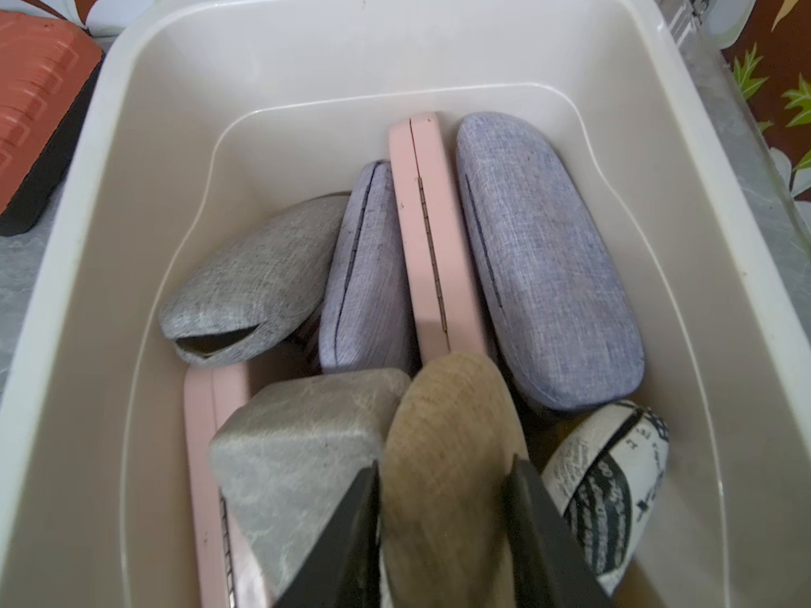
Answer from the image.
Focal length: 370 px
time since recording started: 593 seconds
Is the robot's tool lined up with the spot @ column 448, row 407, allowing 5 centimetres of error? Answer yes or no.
yes
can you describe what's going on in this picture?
a white plastic bin is holding a jumble of cases in pink, grey, bluish-purple and brown, plus one with a black and white pattern. a dark gripper is reaching in from the bottom around the brown one. outside the bin there's a bit of a grey surface and something reddish-orange at the top left.
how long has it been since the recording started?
it's been 593 seconds since the recording started.
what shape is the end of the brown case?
rounded, like an oval
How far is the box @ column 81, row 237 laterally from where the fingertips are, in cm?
left 11.7 centimetres
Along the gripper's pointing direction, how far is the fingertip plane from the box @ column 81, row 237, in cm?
5.1 centimetres
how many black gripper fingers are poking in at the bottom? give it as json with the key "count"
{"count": 2}
